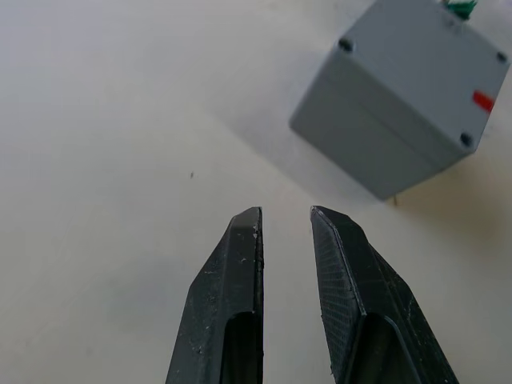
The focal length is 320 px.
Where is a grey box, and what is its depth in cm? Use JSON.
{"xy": [395, 107], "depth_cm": 13.2}
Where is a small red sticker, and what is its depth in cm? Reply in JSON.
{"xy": [486, 103], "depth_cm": 14.3}
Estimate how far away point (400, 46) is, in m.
0.138
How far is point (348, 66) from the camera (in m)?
0.129
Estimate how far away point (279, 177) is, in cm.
16.5
